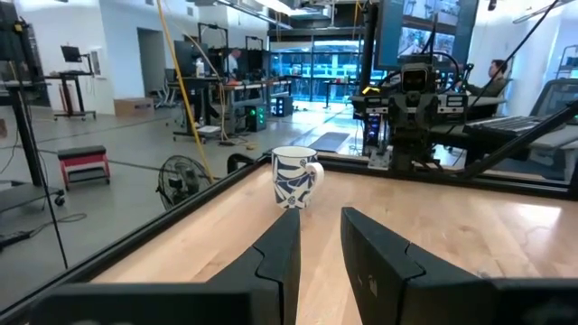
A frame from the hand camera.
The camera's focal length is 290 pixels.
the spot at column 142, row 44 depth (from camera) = 5.83 m
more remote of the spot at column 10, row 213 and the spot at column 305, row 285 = The spot at column 10, row 213
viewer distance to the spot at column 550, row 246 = 0.45 m
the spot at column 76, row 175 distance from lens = 3.02 m
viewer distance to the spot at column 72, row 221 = 2.26 m
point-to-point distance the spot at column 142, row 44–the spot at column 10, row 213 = 4.54 m
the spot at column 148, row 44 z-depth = 5.88 m
